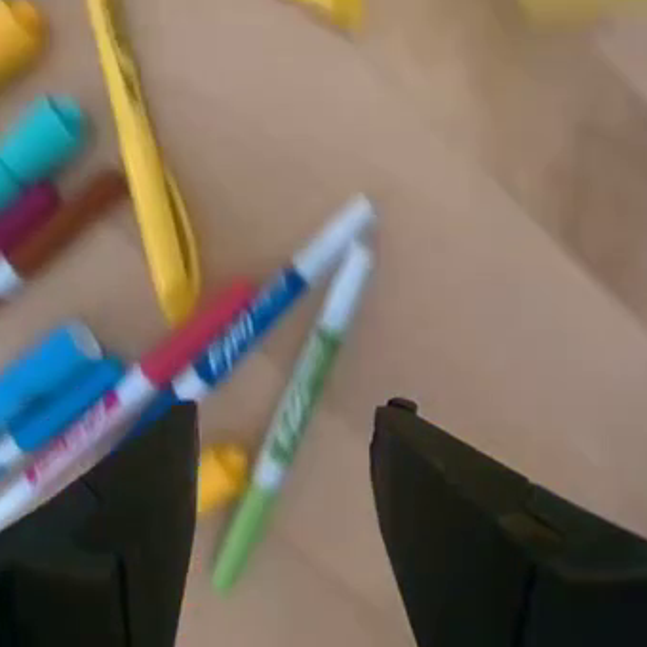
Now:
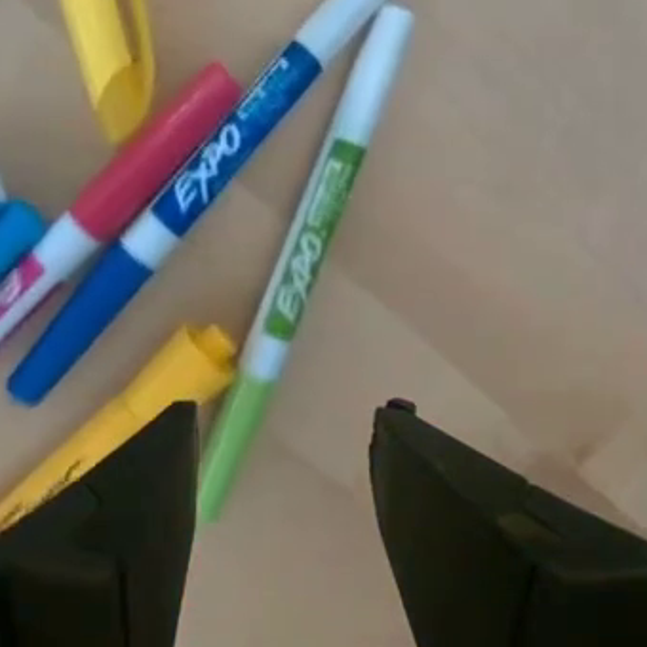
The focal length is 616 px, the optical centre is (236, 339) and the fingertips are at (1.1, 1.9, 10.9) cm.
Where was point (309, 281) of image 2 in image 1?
[301, 422]
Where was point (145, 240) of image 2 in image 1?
[188, 388]
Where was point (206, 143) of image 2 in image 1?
[230, 327]
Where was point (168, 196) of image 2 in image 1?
[204, 360]
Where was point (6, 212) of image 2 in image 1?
[99, 365]
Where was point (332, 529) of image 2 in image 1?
[323, 610]
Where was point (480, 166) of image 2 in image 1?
[429, 349]
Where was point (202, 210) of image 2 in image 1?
[227, 369]
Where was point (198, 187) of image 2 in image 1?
[224, 354]
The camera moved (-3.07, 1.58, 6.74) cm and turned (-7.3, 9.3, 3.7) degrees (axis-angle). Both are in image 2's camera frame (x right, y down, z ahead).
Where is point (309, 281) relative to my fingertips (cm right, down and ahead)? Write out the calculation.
In image 1: (301, 422)
Lens distortion: small
Corrected for the turn = (301, 422) rotated by (7.3, -9.3, -3.7) degrees = (203, 342)
Parallax in x = 203 - 309 = -106 px
Pixels from centre = 203 - 236 = -33 px
Depth = (focal length * move right - pixels from centre * move ahead) / parallax = (616 * (-3.07) - (-33) * 6.74) / (-106) = (-1891.12 - (-222.42)) / (-106) = -1668.7 / (-106) = 15.7 cm
Right of the camera = (x - centre x) * depth / focal length = (309 - 236) * 15.7 / 616 = 1.9 cm
Down from the camera = (y - centre y) * depth / focal length = (281 - 339) * 15.7 / 616 = -1.5 cm
From the fingertips = (right, down, depth) - fingertips = (1.9, -1.5, 15.7) - (1.1, 1.9, 10.9) = (0.8, -3.4, 4.8) cm
Between the fingers? no
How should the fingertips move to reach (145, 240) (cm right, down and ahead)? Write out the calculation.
In image 1: (188, 388)
Lens distortion: small
Corrected for the turn = (188, 388) rotated by (7.3, -9.3, -3.7) degrees = (86, 316)
Parallax in y = 316 - 240 = 76 px
Pixels from centre = 316 - 339 = -23 px
Depth = (focal length * move down - pixels from centre * move ahead) / parallax = (616 * 1.58 - (-23) * 6.74) / 76 = (973.28 - (-155.02)) / 76 = 1128.3 / 76 = 14.8 cm
Right of the camera = (x - centre x) * depth / focal length = (145 - 236) * 14.8 / 616 = -2.2 cm
Down from the camera = (y - centre y) * depth / focal length = (240 - 339) * 14.8 / 616 = -2.4 cm
From the fingertips = (right, down, depth) - fingertips = (-2.2, -2.4, 14.8) - (1.1, 1.9, 10.9) = (-3.3, -4.3, 3.9) cm
Between the fingers? no
